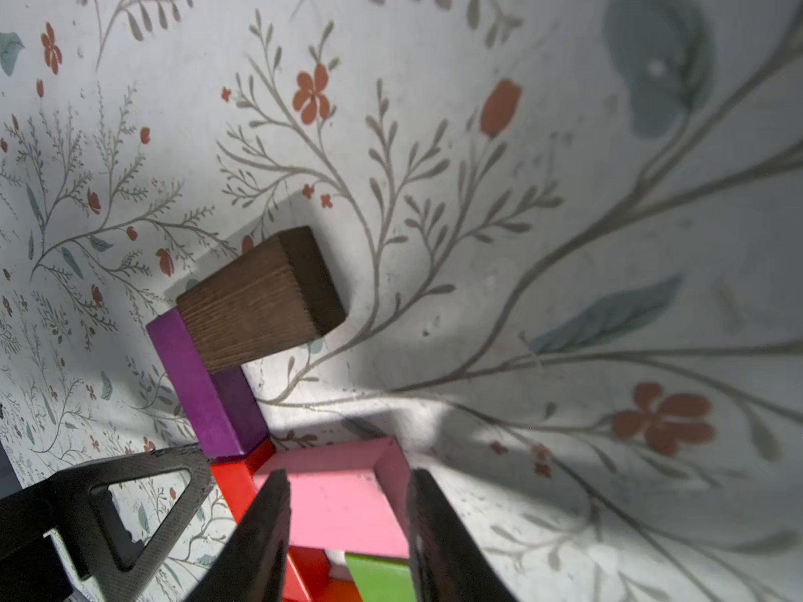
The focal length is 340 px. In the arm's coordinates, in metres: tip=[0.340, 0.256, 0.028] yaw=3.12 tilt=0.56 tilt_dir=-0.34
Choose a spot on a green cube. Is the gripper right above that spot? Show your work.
Green cube: pixel (383, 575)
Where the gripper would land: (357, 485)
Gap right in the image ~ 0.008 m
Gap up in the image ~ -0.031 m
Image right, in the arm's axes = (cos(yaw), sin(yaw)) = (cos(3.12), sin(3.12)) = (-1.000, 0.022)
Image up, in the arm's axes = (-sin(yaw), cos(yaw)) = (-0.022, -1.000)
Move = gap right * image right + gap up * image up = 0.008 * (-1.000, 0.022) + (-0.031) * (-0.022, -1.000) = (-0.007, 0.031) m
New position = tip + move = (0.340, 0.256) + (-0.007, 0.031) = (0.333, 0.287) m
Length of the move = sqrt((-0.007)**2 + 0.031**2) = 0.032 m
Lined up (within 0.02 m)? 0.032 >= 0.02, so no
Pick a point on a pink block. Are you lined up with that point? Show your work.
Pink block: pixel (349, 479)
Where the gripper would land: (357, 485)
Gap right in the image ~ -0.002 m
Gap up in the image ~ 0.001 m
Image right, in the arm's axes = (cos(yaw), sin(yaw)) = (cos(3.12), sin(3.12)) = (-1.000, 0.022)
Image up, in the arm's axes = (-sin(yaw), cos(yaw)) = (-0.022, -1.000)
Move = gap right * image right + gap up * image up = -0.002 * (-1.000, 0.022) + 0.001 * (-0.022, -1.000) = (0.002, -0.001) m
New position = tip + move = (0.340, 0.256) + (0.002, -0.001) = (0.342, 0.255) m
Length of the move = sqrt(0.002**2 + (-0.001)**2) = 0.002 m
Lined up (within 0.02 m)? 0.002 < 0.02, so yes
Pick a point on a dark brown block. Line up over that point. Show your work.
Dark brown block: pixel (265, 306)
Where the gripper would land: (357, 485)
Gap right in the image ~ -0.028 m
Gap up in the image ~ 0.045 m
Image right, in the arm's axes = (cos(yaw), sin(yaw)) = (cos(3.12), sin(3.12)) = (-1.000, 0.022)
Image up, in the arm's axes = (-sin(yaw), cos(yaw)) = (-0.022, -1.000)
Move = gap right * image right + gap up * image up = -0.028 * (-1.000, 0.022) + 0.045 * (-0.022, -1.000) = (0.027, -0.046) m
New position = tip + move = (0.340, 0.256) + (0.027, -0.046) = (0.367, 0.210) m
Length of the move = sqrt(0.027**2 + (-0.046)**2) = 0.053 m
Already lined up (within 0.02 m)? 0.053 >= 0.02, so no
